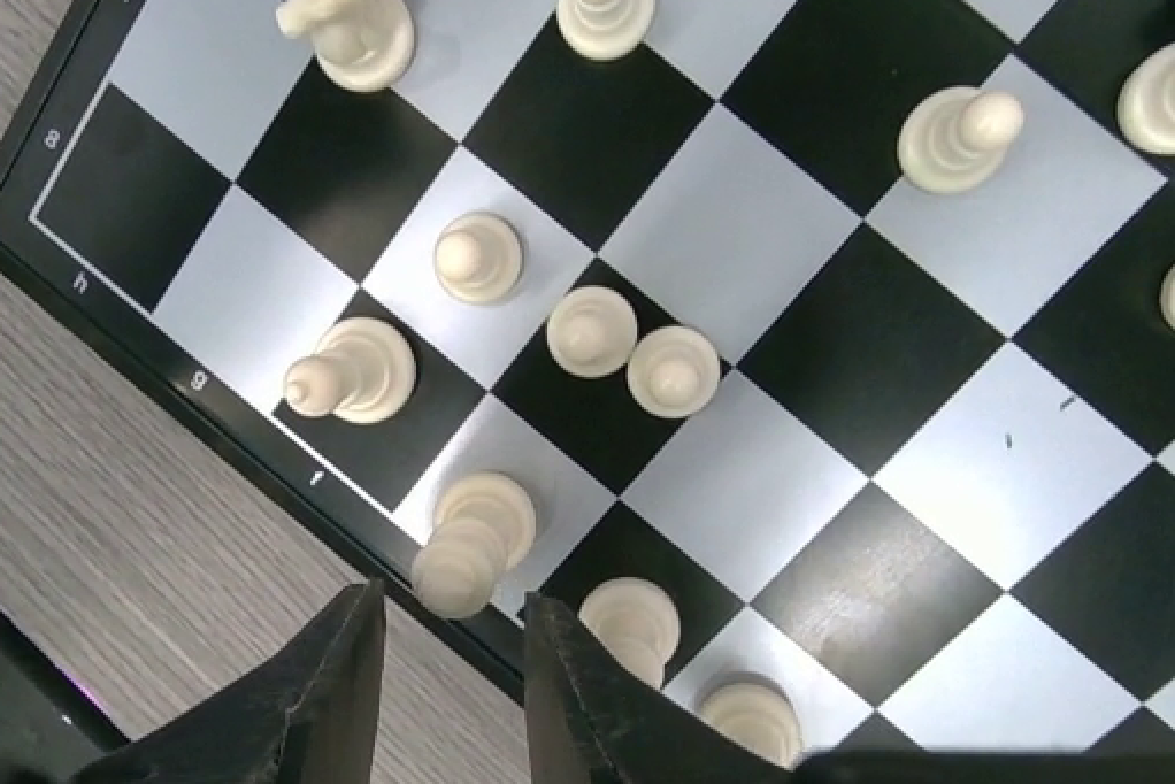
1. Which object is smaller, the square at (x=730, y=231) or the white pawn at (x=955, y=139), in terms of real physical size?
white pawn
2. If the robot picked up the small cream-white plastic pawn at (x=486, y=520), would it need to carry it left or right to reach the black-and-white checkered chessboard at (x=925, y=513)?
right
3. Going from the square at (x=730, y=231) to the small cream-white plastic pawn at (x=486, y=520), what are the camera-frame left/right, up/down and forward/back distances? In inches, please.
left: 1.6, then down: 2.0, then forward: 0.4
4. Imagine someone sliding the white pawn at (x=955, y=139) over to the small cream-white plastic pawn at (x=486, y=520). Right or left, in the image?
left
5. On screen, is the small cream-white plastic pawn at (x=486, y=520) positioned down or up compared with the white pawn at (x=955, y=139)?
down
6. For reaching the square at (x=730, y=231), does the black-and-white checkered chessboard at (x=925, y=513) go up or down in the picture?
up
